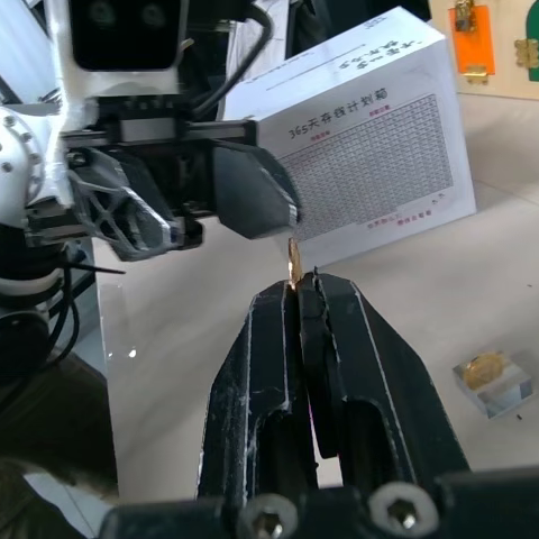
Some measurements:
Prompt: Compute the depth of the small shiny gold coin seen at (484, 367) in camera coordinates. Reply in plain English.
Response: Maybe 24.1 cm.

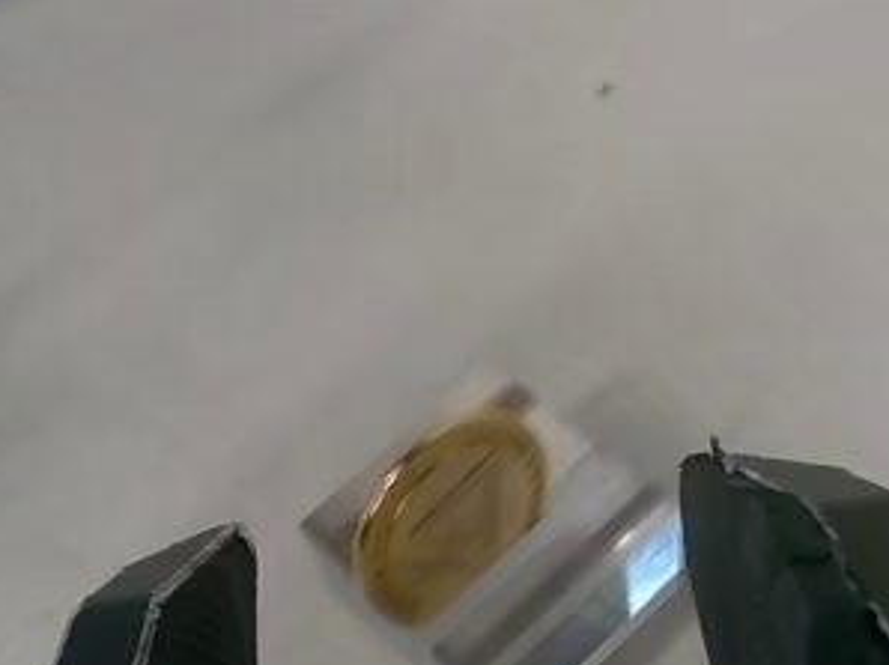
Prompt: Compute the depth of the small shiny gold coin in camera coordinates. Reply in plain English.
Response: Maybe 12.4 cm.

